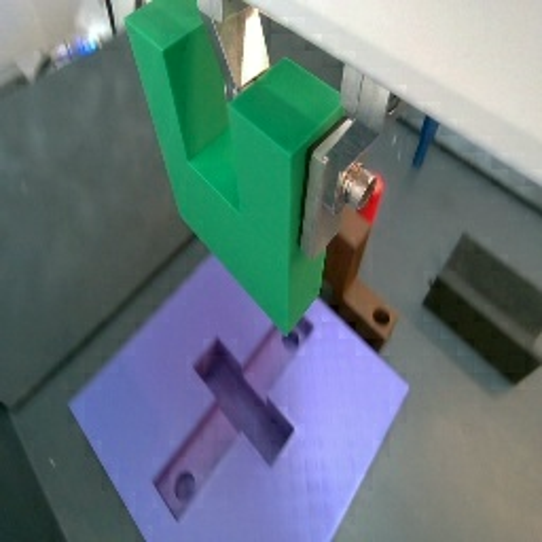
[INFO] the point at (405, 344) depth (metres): 0.397
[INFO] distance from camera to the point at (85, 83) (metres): 0.380
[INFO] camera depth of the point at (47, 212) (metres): 0.364
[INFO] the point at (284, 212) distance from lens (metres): 0.126
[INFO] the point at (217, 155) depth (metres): 0.176
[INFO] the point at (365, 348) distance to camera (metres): 0.335
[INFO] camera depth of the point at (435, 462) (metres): 0.339
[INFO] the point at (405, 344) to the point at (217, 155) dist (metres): 0.315
